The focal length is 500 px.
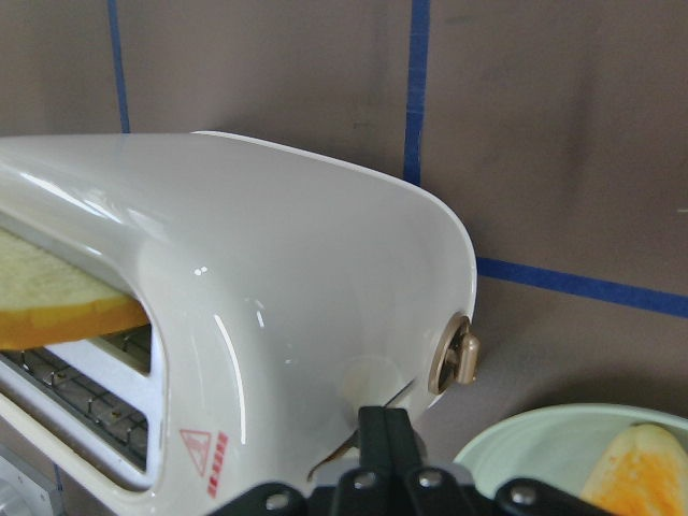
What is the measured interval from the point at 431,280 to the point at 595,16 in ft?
0.424

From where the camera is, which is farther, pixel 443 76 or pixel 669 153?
pixel 443 76

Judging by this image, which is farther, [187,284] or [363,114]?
[363,114]

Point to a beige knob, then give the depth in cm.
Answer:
(458,359), 22.6 cm

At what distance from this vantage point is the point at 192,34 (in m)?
0.324

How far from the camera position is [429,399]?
21.6cm

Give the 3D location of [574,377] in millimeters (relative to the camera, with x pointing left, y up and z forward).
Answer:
(-114, -63, 252)

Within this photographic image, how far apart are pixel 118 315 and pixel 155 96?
0.241 metres

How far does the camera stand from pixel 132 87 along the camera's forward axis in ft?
1.210

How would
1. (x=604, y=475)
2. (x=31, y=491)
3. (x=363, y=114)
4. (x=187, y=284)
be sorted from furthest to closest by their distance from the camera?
1. (x=31, y=491)
2. (x=363, y=114)
3. (x=604, y=475)
4. (x=187, y=284)

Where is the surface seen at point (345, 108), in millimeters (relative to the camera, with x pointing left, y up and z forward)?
(3, 83, 279)

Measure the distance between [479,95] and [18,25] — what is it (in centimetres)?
41.3

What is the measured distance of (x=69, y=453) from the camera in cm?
19.8

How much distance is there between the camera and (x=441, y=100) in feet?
0.819

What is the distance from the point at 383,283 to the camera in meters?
0.179

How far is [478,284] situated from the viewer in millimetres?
265

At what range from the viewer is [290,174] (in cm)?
21.8

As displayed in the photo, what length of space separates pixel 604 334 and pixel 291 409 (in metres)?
0.170

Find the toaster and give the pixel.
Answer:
(300,280)
